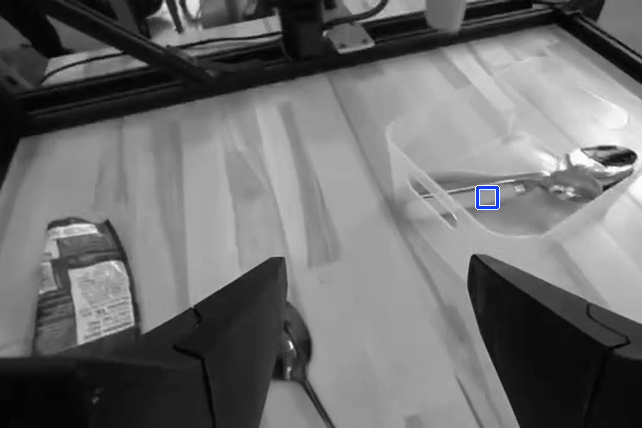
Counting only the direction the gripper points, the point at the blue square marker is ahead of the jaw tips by 0.233 m.
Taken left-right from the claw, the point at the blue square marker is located 0.113 m right.
